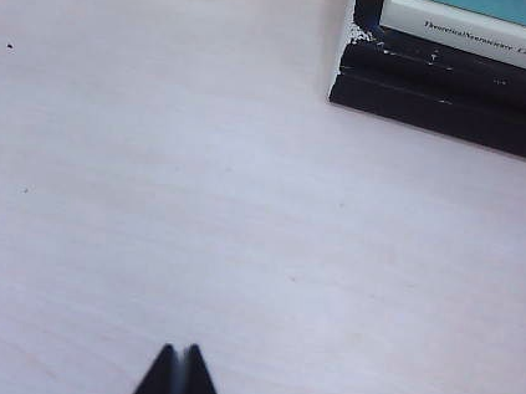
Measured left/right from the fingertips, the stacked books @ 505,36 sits 0.182 meters to the right.
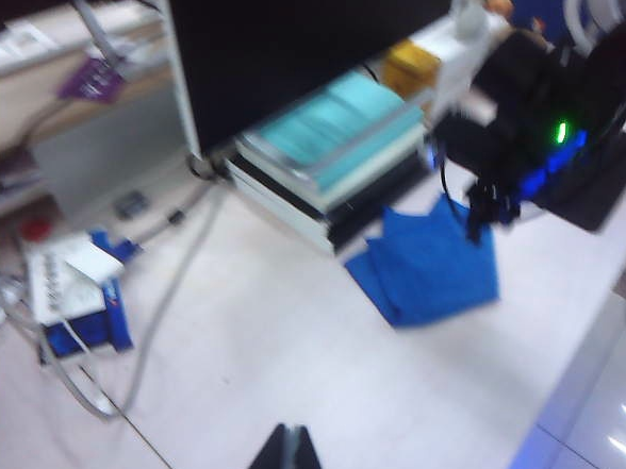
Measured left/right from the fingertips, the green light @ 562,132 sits 0.188 meters to the right.
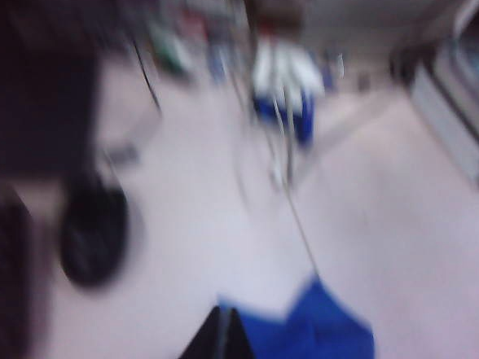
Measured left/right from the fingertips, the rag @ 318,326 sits 0.065 meters to the right.
